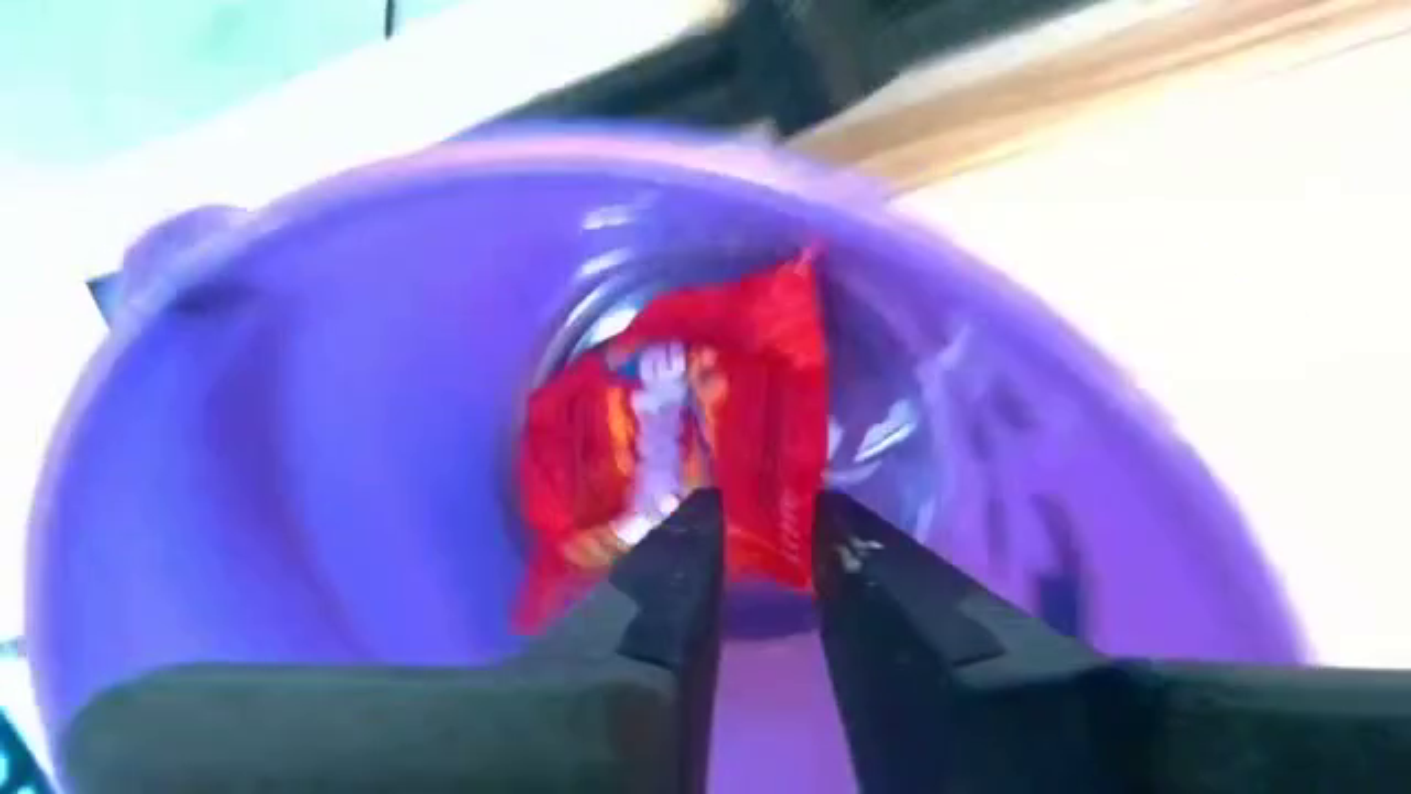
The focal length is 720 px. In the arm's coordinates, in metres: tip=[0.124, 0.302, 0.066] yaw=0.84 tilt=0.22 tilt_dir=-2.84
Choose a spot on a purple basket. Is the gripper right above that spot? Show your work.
Purple basket: pixel (287, 444)
Where the gripper would land: (808, 410)
Offset right in the picture ≈ -0.079 m
Offset up in the picture ≈ 0.011 m, after correcting for the viewing angle (in raw pixels, the point is below the landing spot)
Picture right, in the arm's axes = (cos(yaw), sin(yaw)) = (cos(0.84), sin(0.84)) = (0.667, 0.745)
Picture up, in the arm's axes = (-sin(yaw), cos(yaw)) = (-0.745, 0.667)
Move = offset right × picture right + offset up × picture up = -0.079 × (0.667, 0.745) + 0.011 × (-0.745, 0.667) = (-0.061, -0.052) m
Goal = tip + move = (0.124, 0.302) + (-0.061, -0.052) = (0.063, 0.250) m
Distance to move = √((-0.061)² + (-0.052)²) = 0.080 m
Lined up (within 0.02 m)? 0.080 ≥ 0.02, so no
